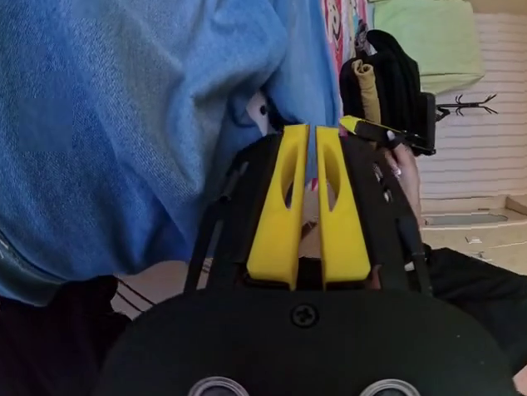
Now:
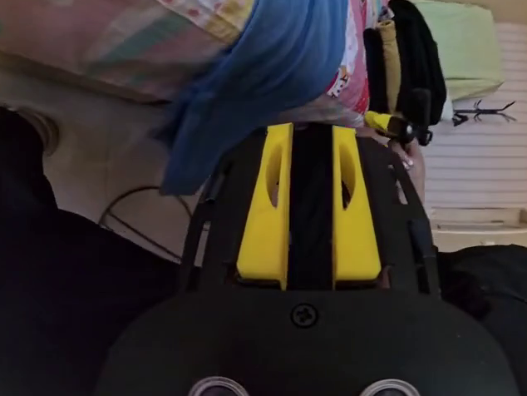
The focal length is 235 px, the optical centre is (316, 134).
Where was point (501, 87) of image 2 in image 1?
[482, 79]
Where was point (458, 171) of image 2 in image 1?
[441, 164]
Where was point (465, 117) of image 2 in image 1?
[447, 111]
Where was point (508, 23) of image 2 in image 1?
[488, 13]
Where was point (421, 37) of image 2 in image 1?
[402, 76]
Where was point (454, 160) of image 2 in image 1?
[437, 154]
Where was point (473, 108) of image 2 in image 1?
[454, 102]
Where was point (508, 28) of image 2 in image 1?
[488, 18]
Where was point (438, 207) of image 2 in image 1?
[423, 199]
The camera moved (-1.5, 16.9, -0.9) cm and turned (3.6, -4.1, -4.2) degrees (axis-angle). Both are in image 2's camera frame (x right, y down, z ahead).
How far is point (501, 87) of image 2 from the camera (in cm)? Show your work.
Match in image 1: (482, 79)
Lens distortion: too large to triangulate
Depth ≈ 197.6 cm
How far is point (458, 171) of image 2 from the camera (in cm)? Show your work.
Match in image 1: (441, 164)
Lens distortion: too large to triangulate
Depth ≈ 214.7 cm
